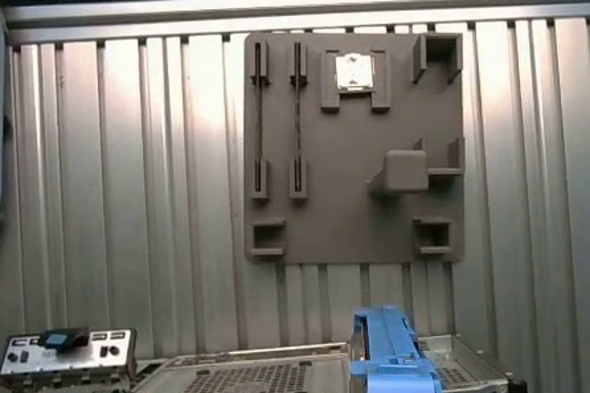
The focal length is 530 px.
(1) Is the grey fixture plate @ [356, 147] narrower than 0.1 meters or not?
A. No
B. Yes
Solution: A.
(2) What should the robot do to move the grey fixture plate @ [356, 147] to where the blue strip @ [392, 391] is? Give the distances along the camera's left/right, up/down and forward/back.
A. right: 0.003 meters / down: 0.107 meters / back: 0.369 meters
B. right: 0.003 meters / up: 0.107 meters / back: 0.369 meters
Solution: A.
